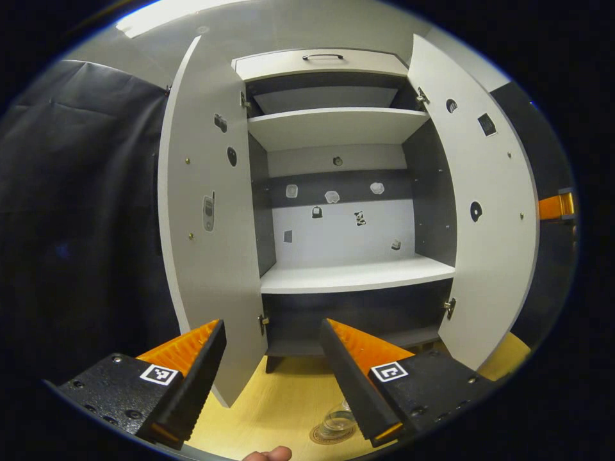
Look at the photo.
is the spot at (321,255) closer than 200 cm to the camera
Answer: Yep.
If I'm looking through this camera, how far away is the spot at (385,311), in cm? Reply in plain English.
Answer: Close to 58.4 cm.
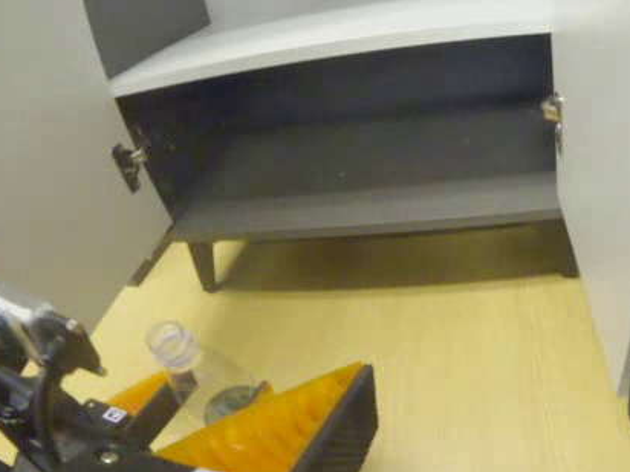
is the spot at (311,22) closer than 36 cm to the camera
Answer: Nope.
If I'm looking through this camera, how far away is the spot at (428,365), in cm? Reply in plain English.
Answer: Close to 48.2 cm.
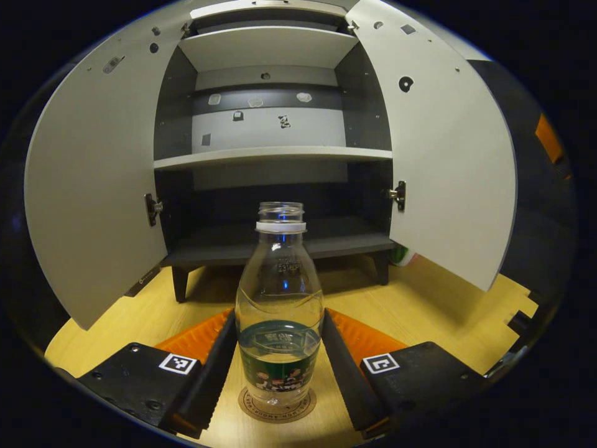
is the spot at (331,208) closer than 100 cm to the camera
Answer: Yep.
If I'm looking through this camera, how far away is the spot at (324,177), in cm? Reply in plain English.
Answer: Close to 58.9 cm.
